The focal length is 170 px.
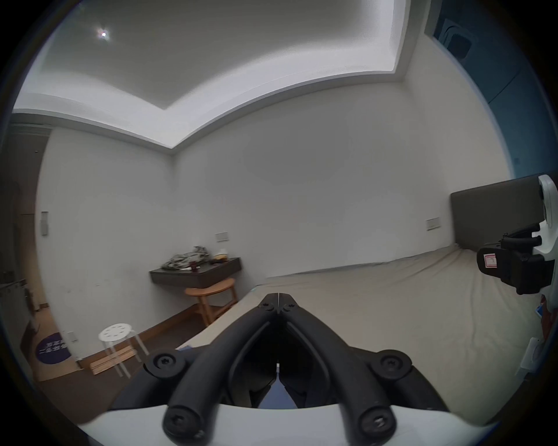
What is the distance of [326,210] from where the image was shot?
1447 mm

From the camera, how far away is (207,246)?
188.7 cm

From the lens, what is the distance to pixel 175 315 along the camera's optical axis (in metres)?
1.622

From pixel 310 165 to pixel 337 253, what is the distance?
854 millimetres

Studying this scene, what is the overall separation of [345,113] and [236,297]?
2092 mm

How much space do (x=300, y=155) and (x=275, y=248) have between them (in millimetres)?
944

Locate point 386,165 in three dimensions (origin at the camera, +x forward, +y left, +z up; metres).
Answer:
(1.253, -0.981, 0.537)

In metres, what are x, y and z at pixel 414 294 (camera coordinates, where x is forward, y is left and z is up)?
(0.639, -0.727, -0.383)

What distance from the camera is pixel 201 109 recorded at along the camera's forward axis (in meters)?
1.665

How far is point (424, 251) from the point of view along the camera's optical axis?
3.788ft

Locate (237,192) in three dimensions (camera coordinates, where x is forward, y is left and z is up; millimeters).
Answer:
(1720, 450, 342)

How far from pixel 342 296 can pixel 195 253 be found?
1484mm

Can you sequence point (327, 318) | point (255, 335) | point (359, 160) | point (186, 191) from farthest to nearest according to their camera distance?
point (186, 191) > point (359, 160) > point (327, 318) > point (255, 335)

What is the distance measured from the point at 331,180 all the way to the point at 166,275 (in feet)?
6.055

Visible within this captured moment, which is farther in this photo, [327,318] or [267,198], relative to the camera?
[267,198]

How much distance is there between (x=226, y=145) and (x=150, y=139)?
3.641ft

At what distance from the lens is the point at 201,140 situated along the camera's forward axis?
1.878 metres

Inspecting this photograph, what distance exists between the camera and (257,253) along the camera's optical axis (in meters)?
1.678

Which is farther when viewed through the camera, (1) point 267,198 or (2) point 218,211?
(2) point 218,211

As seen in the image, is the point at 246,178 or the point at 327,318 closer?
the point at 327,318

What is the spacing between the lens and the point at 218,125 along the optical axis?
1.722 metres

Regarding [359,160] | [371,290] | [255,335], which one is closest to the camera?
[255,335]

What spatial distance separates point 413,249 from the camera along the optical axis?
3.920 ft
